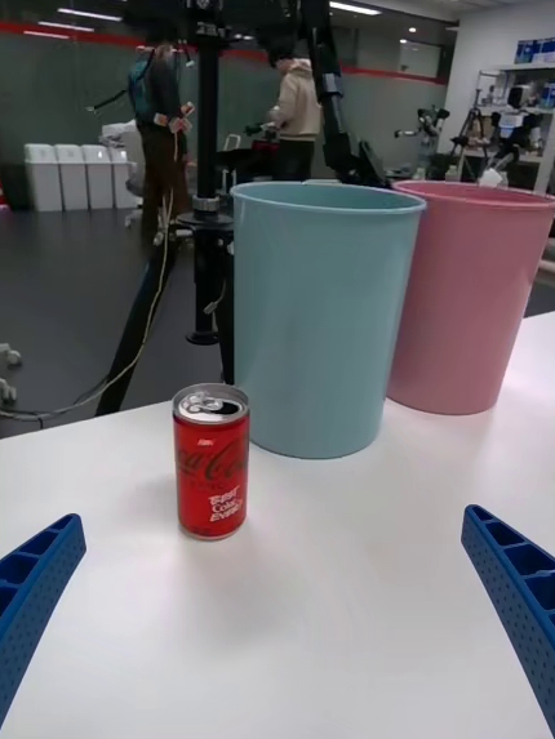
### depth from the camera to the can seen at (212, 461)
33.1 centimetres

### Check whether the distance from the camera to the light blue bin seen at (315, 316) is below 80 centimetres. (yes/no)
yes

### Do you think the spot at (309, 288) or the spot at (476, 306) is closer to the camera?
the spot at (309, 288)

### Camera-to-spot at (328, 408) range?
43.7 centimetres

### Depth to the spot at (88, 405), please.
213.4 centimetres

